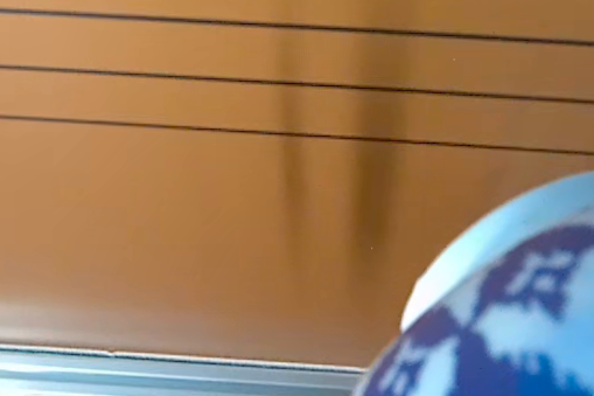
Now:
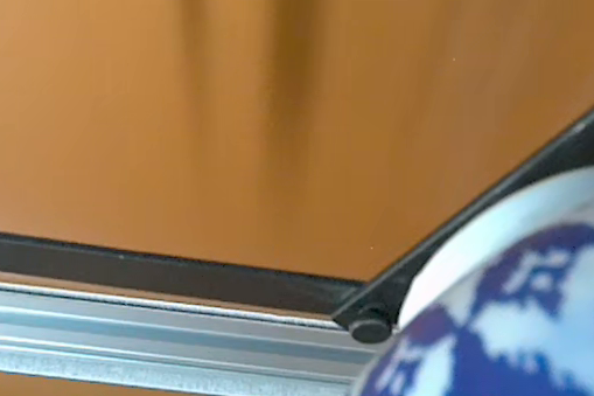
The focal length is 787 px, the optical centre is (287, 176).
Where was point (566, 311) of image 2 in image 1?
on the gripper
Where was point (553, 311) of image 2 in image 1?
on the gripper
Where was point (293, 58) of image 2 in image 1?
[372, 216]
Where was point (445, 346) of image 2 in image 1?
on the gripper
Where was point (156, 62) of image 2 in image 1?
[266, 221]
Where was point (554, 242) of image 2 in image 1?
on the gripper
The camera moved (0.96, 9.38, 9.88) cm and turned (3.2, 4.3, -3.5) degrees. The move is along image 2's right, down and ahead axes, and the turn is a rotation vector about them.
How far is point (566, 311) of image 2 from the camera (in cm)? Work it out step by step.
Same point in image 1: it moves with the camera, so can't triangulate
Depth by eye ≈ 6.2 cm
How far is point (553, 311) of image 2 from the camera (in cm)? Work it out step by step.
Same point in image 1: it moves with the camera, so can't triangulate
Depth by eye ≈ 6.3 cm
